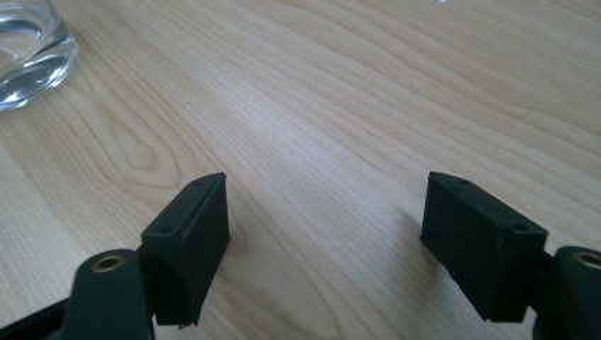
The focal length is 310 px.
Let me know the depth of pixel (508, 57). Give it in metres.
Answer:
Close to 0.158 metres.
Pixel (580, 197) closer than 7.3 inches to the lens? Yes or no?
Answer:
Yes
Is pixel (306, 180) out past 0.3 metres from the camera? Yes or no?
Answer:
No
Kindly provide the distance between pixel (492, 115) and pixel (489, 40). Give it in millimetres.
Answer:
Best guess: 54 millimetres.
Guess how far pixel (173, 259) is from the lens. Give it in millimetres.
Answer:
61 millimetres or so.
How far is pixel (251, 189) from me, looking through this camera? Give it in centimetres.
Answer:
Somewhere near 12.0 centimetres.
